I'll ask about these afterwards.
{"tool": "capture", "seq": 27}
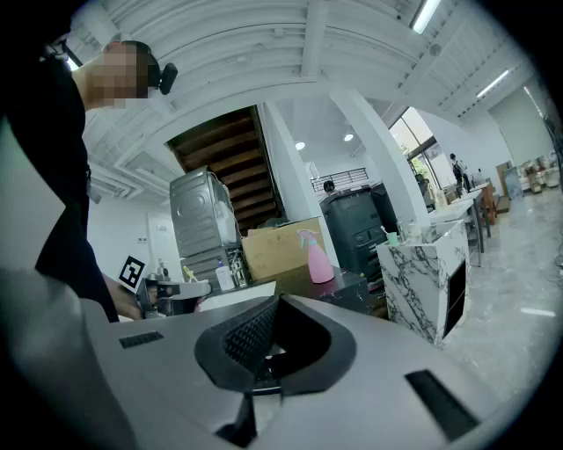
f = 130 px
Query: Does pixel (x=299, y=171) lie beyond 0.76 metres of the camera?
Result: Yes
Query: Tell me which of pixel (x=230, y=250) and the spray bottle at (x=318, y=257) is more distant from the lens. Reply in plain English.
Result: The more distant is pixel (x=230, y=250).
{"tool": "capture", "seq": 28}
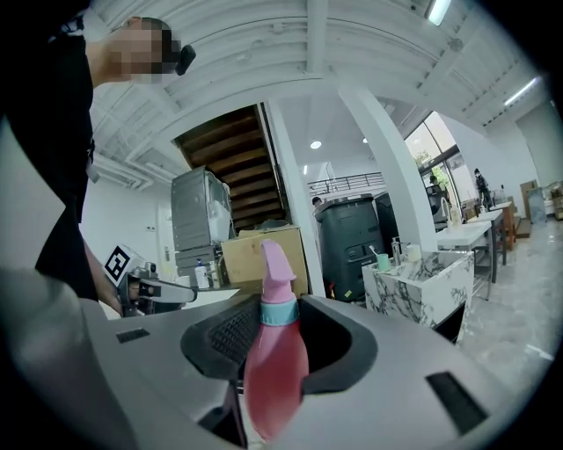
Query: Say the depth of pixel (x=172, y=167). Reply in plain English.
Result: Maybe 1.846 metres.
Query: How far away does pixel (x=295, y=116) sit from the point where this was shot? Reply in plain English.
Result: 3.897 metres from the camera.
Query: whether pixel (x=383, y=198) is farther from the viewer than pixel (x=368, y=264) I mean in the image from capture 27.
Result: Yes
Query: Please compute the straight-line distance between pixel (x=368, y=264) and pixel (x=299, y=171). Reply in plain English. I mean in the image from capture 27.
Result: About 1.066 metres.
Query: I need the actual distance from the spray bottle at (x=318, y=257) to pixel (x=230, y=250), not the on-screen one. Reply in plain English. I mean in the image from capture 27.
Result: 0.947 metres or so.
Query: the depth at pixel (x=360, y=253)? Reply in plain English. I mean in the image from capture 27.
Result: Looks like 1.122 metres.
